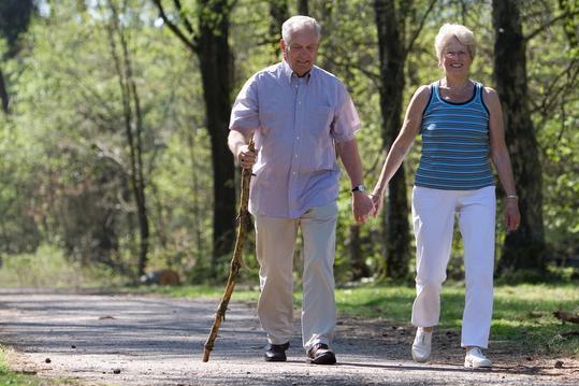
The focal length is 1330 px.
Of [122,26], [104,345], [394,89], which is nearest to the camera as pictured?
[104,345]

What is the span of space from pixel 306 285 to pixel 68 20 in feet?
142

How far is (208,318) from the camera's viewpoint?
572 inches

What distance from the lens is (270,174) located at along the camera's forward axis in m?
9.16

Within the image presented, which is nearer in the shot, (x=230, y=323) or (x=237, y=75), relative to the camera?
(x=230, y=323)

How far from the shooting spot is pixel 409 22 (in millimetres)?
24276

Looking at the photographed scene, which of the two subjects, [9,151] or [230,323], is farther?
[9,151]

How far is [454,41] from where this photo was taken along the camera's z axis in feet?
29.1

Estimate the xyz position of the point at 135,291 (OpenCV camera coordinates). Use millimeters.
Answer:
(-2713, 1746, 23515)

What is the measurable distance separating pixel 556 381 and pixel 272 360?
2.19 meters

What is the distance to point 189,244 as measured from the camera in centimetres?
4814

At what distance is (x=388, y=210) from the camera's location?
2285 centimetres

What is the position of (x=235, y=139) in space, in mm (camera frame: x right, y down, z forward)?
(-364, -364, 9033)

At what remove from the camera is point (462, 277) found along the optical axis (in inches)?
1320

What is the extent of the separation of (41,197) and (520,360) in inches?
1835

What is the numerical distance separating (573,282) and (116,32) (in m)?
29.3

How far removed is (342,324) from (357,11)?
12982 mm

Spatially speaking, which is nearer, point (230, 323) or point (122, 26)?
point (230, 323)

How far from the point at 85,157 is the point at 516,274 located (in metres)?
31.4

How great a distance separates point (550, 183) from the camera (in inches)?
1305

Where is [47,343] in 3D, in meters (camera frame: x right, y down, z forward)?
(-1.99, 1.24, 10.99)

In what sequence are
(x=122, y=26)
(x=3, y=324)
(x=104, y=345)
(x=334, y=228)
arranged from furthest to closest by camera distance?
(x=122, y=26) → (x=3, y=324) → (x=104, y=345) → (x=334, y=228)

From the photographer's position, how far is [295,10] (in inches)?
1211
